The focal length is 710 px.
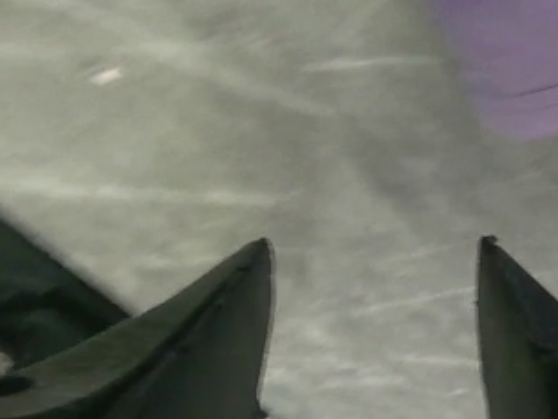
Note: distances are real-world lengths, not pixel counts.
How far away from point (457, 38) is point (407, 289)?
0.102 metres

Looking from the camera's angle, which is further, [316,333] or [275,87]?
[316,333]

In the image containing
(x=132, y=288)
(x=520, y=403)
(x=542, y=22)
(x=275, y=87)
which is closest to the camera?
(x=520, y=403)

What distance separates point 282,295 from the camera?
0.789ft

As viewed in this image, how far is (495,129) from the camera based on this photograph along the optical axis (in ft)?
0.527

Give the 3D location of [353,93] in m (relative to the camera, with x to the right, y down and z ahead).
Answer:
(0.017, -0.027, 0.162)

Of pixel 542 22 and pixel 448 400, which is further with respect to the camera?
pixel 448 400

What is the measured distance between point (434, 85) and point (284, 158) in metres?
0.047

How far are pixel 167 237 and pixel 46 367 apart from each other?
135mm

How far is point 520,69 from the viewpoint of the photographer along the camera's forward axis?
145 mm

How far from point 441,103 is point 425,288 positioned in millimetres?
80

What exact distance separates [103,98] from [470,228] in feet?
0.331

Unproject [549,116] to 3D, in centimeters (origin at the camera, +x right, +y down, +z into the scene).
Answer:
(6.1, -2.1, 15.3)

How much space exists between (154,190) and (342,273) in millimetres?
62

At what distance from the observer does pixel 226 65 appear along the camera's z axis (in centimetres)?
16.3

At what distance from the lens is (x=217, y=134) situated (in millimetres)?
183

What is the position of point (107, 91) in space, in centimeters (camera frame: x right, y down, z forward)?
(-4.1, -2.9, 17.9)

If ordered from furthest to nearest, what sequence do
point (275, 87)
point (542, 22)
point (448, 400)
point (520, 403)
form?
point (448, 400)
point (275, 87)
point (542, 22)
point (520, 403)

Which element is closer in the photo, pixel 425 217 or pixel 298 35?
pixel 298 35

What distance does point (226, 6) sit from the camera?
15.0cm

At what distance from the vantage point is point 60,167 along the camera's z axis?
0.682 ft

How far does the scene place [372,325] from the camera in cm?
24.5

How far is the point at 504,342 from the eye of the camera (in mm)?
101
